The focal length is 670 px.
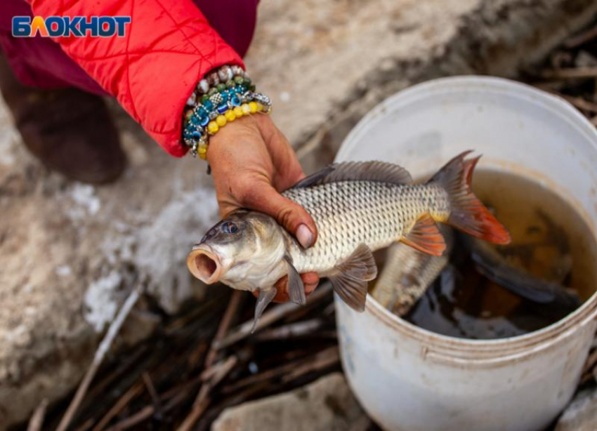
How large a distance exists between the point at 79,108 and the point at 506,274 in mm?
1668

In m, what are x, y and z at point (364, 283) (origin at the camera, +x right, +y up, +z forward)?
(0.15, -0.15, 1.50)

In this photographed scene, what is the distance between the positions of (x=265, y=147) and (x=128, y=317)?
1.05 metres

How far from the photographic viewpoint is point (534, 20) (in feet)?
9.96

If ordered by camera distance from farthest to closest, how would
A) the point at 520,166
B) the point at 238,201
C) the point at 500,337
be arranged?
the point at 520,166, the point at 500,337, the point at 238,201

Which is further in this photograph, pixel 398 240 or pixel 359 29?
pixel 359 29

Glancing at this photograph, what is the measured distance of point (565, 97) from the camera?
2.96 m

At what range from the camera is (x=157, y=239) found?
244 cm

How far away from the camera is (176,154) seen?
5.77 feet

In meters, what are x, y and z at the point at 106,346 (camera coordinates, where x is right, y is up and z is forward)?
(-0.67, -0.46, 2.35)

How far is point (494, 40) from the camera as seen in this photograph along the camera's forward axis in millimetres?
2928

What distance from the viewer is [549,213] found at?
2.30 meters

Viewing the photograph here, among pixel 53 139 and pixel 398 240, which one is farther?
pixel 53 139

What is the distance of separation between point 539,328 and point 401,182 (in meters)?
0.68

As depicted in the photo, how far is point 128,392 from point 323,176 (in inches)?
50.3

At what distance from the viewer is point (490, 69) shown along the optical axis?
2953 millimetres

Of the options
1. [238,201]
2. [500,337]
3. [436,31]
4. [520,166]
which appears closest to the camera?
[238,201]

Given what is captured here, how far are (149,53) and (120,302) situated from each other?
107cm

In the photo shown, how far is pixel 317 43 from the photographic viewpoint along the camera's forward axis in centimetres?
288

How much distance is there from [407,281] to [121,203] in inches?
43.4

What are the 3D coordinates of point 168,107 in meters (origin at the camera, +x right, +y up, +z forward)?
(-0.31, 0.26, 1.62)

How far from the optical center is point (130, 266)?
242 centimetres
